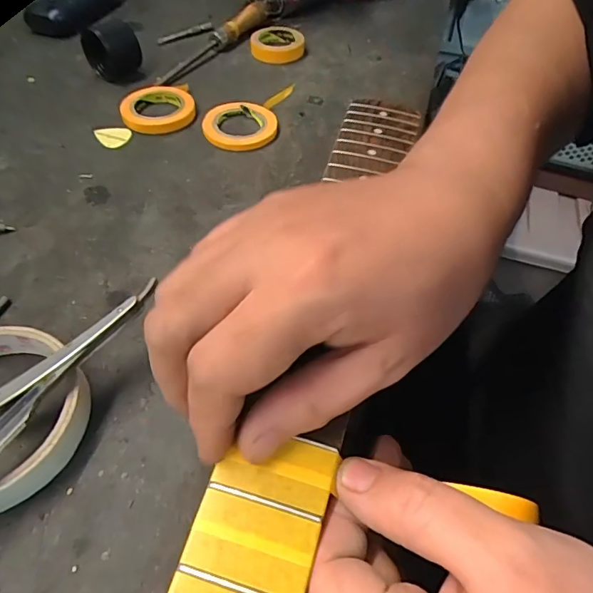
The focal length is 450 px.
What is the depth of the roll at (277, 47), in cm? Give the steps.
Opposite edges: (249, 45), (305, 45)
Physical span ≈ 5.6 cm
Apparent span = 305 - 249 = 56 px
Depth = focal length × physical span / apparent span = 450 × 5.6 / 56 = 45.0 cm
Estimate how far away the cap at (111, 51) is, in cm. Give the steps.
Opposite edges: (101, 23), (125, 81)
Physical span ≈ 5.6 cm
Apparent span = √((125 - 101)² + (81 - 23)²) = 63 px
Depth = focal length × physical span / apparent span = 450 × 5.6 / 63 = 40.0 cm
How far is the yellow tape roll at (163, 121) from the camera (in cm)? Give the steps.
Opposite edges: (118, 109), (196, 109)
Physical span ≈ 6.4 cm
Apparent span = 196 - 118 = 78 px
Depth = focal length × physical span / apparent span = 450 × 6.4 / 78 = 36.9 cm
